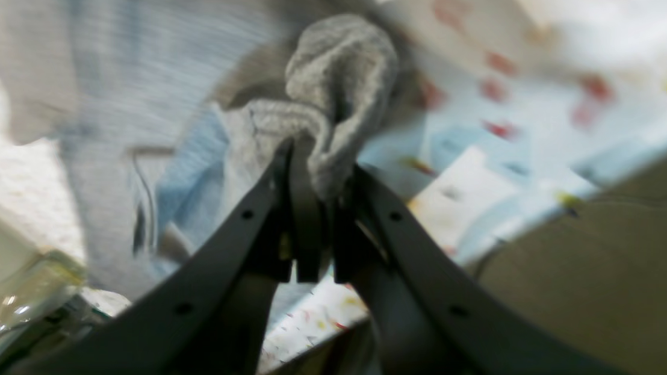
what depth is the point at (x=446, y=140) at
Report lengths in inches. 6.4 inches.
From this vantage point, how far off is the point at (x=545, y=110), in inches? 5.5 inches.
Which is the more distant of the point at (x=586, y=189) and the point at (x=305, y=173)? The point at (x=586, y=189).
Guess how far the point at (x=645, y=56) is from the lens. Report lengths in inches. 4.6 inches.
